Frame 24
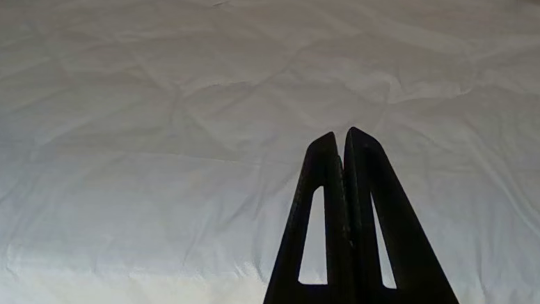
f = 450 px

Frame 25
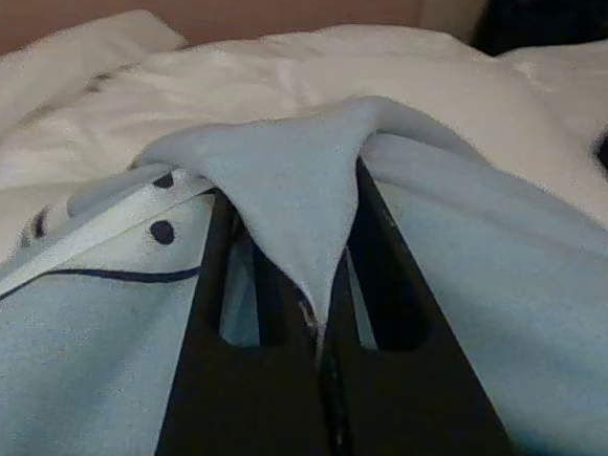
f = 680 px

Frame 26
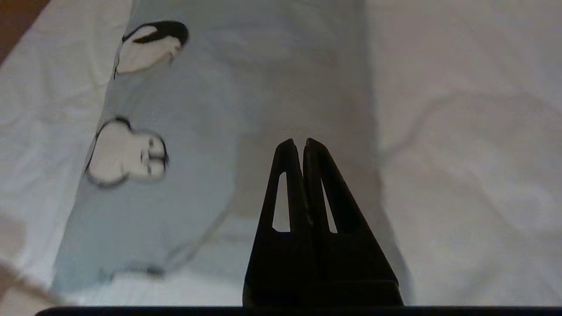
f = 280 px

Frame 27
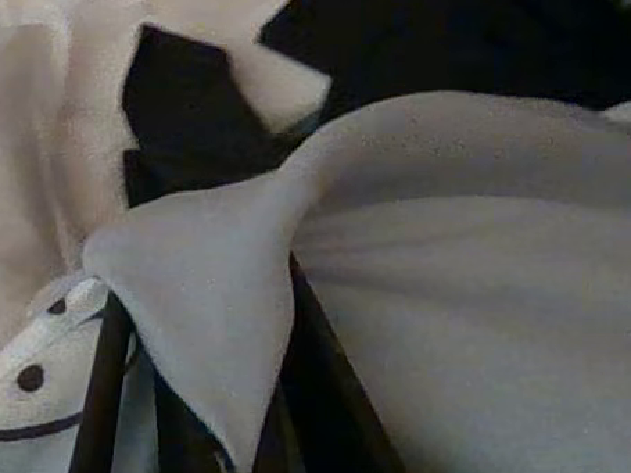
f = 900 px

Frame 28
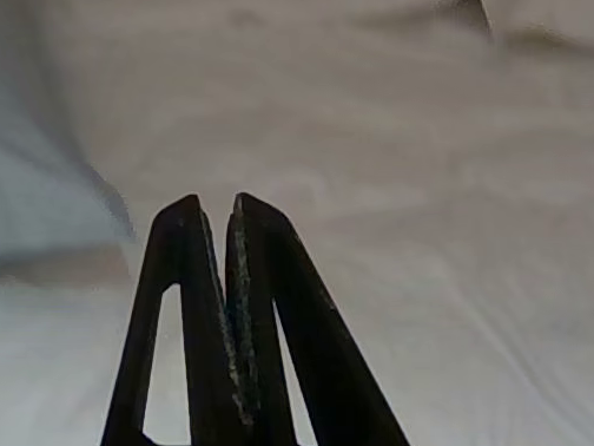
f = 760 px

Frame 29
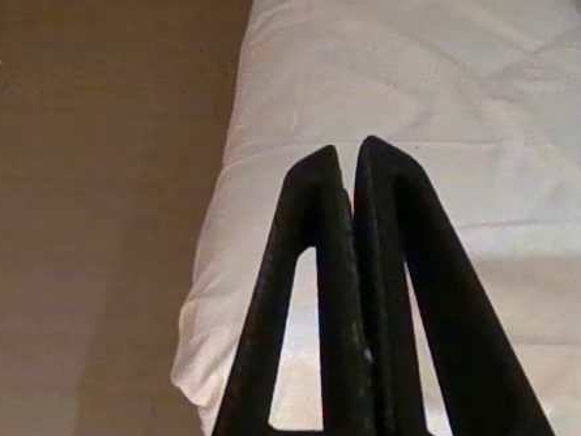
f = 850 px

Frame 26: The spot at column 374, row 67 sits 17.1 inches from the camera.
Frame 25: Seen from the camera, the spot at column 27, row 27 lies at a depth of 79.9 inches.
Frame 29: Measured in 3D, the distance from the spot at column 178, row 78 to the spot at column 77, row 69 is 7.6 inches.
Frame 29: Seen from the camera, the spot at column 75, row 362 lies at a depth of 45.3 inches.
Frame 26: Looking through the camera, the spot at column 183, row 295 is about 13.4 inches away.
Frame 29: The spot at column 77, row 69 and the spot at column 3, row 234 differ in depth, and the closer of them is the spot at column 3, row 234.
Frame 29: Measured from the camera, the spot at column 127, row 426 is 42.8 inches away.
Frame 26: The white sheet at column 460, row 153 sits 14.8 inches from the camera.
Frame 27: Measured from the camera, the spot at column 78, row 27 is 44.5 inches away.
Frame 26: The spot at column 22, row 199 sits 15.5 inches from the camera.
